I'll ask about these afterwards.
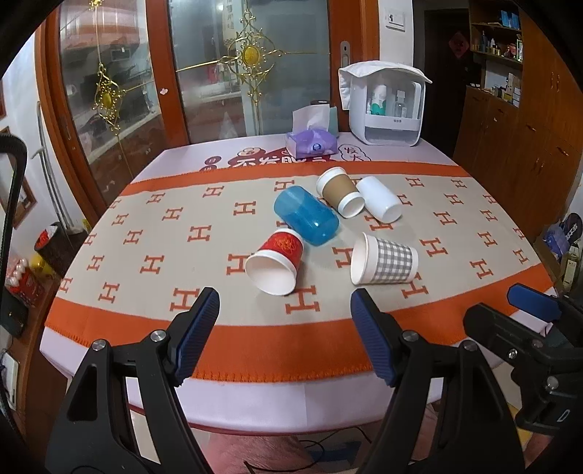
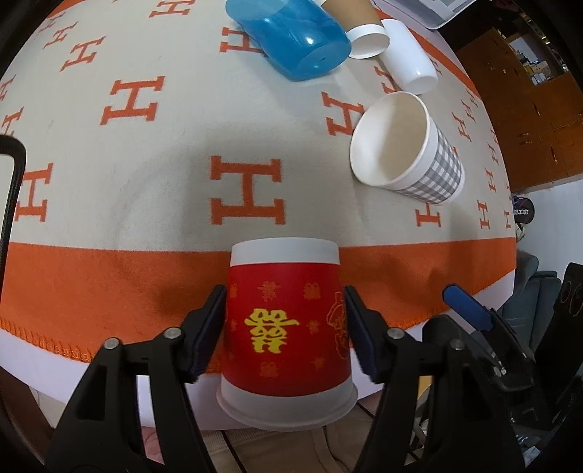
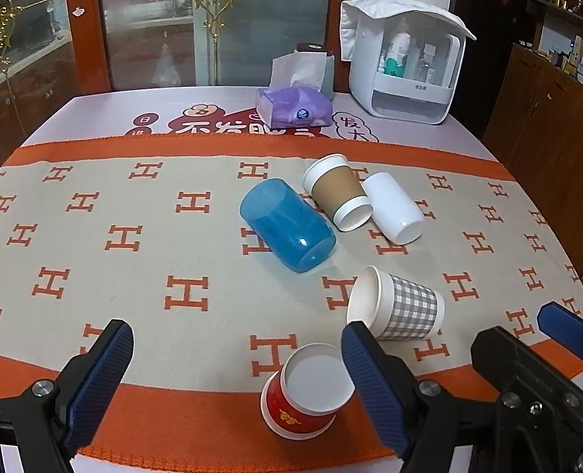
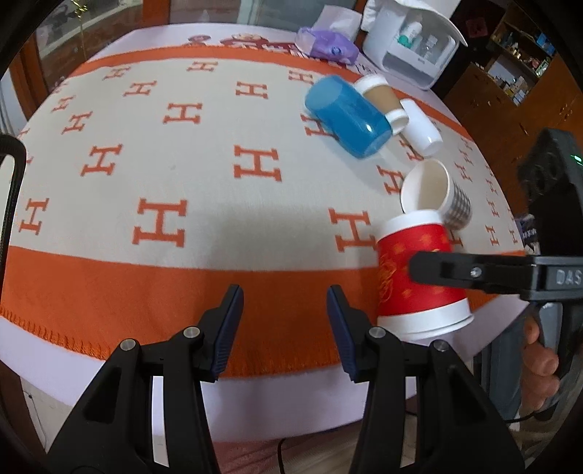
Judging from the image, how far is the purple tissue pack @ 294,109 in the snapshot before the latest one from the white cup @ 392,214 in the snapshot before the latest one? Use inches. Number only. 12.6
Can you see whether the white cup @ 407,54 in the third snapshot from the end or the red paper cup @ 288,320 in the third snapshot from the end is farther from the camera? white cup
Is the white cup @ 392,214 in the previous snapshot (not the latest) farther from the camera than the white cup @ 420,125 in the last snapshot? Yes
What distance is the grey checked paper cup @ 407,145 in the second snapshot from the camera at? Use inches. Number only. 5.1
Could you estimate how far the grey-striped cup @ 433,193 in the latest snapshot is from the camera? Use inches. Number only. 8.5
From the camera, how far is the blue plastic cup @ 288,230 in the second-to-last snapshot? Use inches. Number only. 13.7
